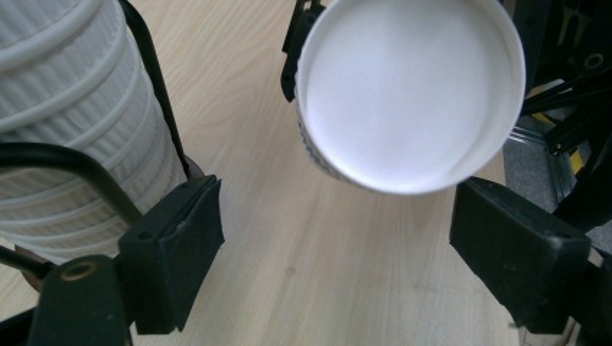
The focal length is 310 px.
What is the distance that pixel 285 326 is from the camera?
17.8 cm

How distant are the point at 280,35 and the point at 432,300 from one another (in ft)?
0.931

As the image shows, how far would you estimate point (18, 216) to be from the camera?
99 mm

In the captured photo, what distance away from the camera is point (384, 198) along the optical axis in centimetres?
23.8

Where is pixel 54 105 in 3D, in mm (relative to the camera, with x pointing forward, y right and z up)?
(77, -62, 17)

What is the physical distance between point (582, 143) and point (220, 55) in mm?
1488

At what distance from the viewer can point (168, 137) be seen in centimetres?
14.4

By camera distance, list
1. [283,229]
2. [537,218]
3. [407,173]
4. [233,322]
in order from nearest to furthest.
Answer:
[537,218], [407,173], [233,322], [283,229]

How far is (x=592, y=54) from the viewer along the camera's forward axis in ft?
0.339

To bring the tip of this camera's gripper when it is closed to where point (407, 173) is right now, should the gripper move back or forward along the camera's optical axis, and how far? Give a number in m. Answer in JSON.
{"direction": "back", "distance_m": 0.028}

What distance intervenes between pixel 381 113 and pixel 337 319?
0.143 m

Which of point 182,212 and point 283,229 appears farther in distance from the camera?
point 283,229

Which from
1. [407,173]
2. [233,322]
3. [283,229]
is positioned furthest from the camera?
[283,229]

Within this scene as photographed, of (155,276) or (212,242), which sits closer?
(155,276)

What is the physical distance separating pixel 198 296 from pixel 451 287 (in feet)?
0.525

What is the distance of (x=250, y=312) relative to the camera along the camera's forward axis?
17.9cm

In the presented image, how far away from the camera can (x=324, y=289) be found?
193mm

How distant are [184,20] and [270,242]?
0.824 ft

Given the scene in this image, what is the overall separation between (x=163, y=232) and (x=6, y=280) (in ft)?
0.561

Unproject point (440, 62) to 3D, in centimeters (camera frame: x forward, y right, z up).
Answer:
(8.1, 3.5, 2.9)

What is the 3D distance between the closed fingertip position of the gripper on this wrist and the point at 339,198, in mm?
119

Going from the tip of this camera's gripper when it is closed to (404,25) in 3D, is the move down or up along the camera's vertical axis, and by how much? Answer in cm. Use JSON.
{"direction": "up", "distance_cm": 4.5}

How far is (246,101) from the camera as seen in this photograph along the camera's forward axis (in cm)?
26.9

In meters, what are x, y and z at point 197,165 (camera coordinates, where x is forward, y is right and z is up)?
(0.212, -0.074, 0.006)

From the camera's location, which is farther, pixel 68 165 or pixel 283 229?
pixel 283 229

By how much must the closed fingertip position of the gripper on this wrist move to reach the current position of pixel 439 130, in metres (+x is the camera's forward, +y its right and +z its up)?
(-0.028, 0.027, 0.019)

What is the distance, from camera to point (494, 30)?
0.251 ft
